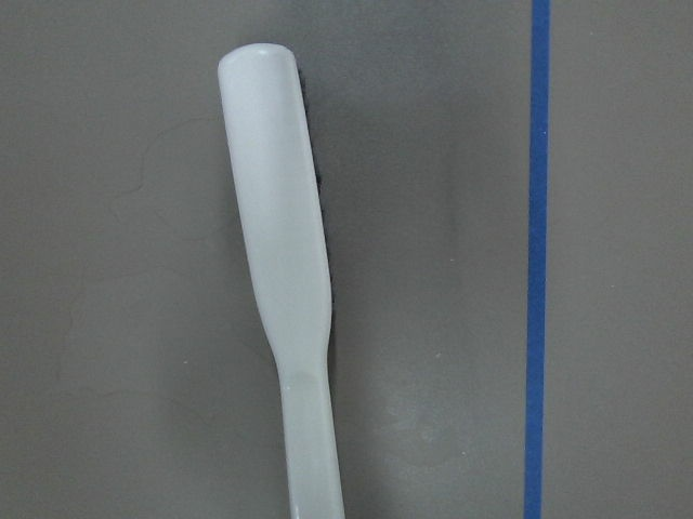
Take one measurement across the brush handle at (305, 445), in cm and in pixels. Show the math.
Real span ≈ 2.6 cm
Edge pixels: (286, 448), (335, 443)
Span in the image = √((335 − 286)² + (448 − 443)²) = 49 px
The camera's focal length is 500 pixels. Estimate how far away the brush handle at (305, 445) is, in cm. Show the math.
Distance from the camera = focal length × real span ÷ span in the image = 500 × 2.6 ÷ 49 = 26.5 cm
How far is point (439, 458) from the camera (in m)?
0.297
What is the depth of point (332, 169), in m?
0.290
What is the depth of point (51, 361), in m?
0.305
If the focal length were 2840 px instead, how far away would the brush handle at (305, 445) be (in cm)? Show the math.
Distance from the camera = focal length × real span ÷ span in the image = 2840 × 2.6 ÷ 49 = 150.7 cm
